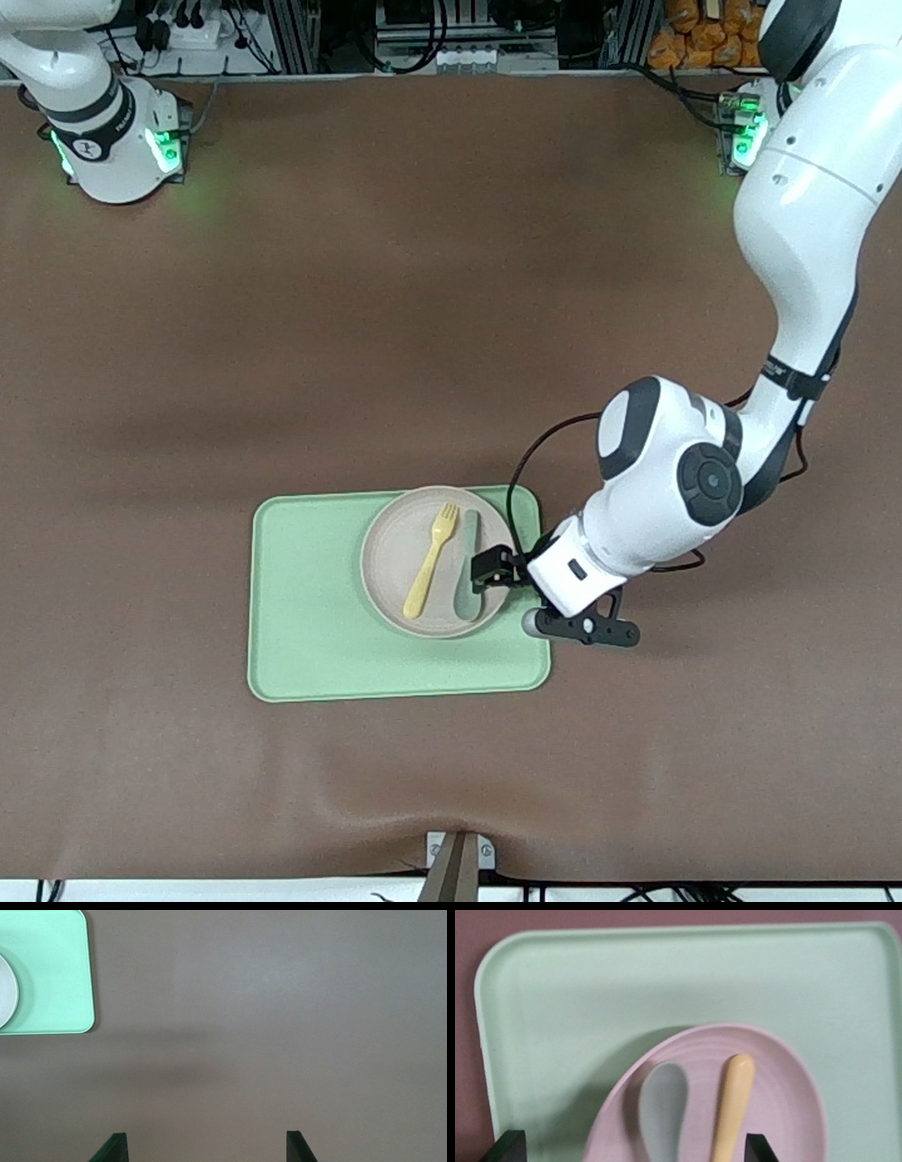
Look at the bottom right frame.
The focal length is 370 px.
L/R of the plate at pixel (704,1144) w.r.t. gripper:
right
jaw tip to the tray at pixel (560,1000) distance (cm):
10
jaw tips to the plate at pixel (704,1144) forward along the approach axis (cm):
9
